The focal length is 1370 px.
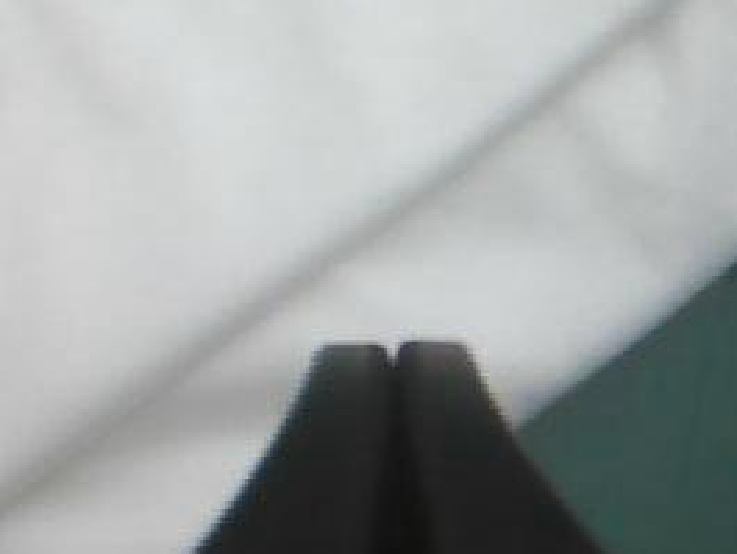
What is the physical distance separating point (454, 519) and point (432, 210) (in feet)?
0.57

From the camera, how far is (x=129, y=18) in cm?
25.8

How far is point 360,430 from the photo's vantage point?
10.1 cm

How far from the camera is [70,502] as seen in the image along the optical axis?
0.790 ft

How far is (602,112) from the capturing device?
26.8 centimetres

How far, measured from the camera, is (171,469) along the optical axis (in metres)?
0.24

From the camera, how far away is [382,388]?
4.23 inches

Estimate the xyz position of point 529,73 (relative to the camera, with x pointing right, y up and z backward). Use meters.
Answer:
(0.032, 0.040, -0.267)

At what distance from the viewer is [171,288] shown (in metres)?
0.25

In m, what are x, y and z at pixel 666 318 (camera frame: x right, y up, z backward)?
(0.056, -0.008, -0.262)

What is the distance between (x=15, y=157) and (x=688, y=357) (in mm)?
130

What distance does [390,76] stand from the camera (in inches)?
10.32

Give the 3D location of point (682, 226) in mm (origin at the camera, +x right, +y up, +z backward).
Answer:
(61, 10, -266)

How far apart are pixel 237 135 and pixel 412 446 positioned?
6.47 inches

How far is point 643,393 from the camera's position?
25.9 cm

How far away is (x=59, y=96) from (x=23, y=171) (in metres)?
0.02

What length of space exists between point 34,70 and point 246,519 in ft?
0.59

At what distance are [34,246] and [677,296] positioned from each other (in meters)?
0.12
